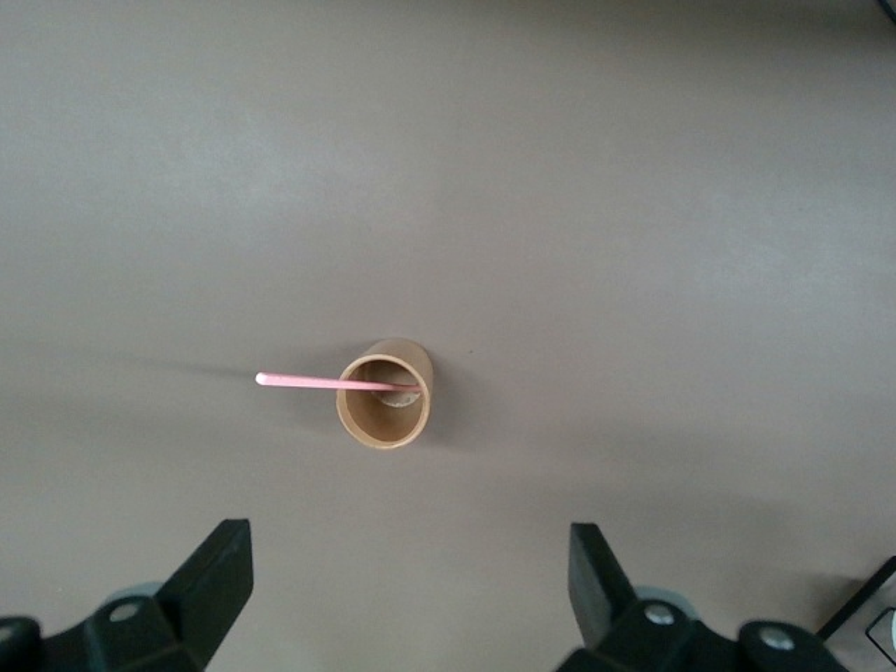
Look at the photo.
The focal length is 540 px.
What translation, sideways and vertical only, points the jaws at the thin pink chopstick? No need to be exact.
Left 12 centimeters, up 1 centimeter.

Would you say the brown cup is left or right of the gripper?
Left.

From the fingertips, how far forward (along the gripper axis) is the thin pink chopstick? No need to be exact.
21 centimeters.

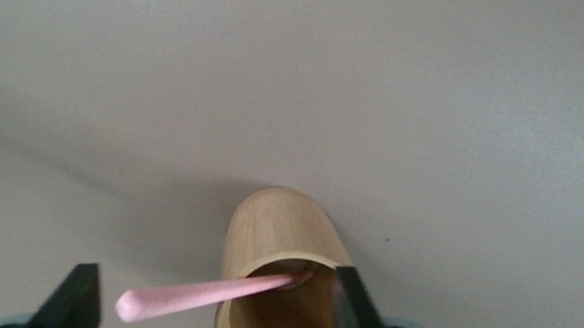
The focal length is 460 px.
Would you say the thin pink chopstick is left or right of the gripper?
Left.

